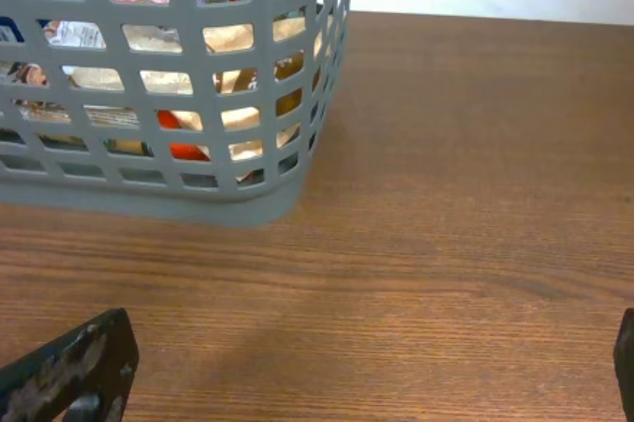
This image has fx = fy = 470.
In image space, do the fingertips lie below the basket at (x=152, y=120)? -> yes
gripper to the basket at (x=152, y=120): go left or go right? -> left
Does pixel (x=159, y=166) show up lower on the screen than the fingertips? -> no
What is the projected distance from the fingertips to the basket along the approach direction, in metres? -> about 0.151 m
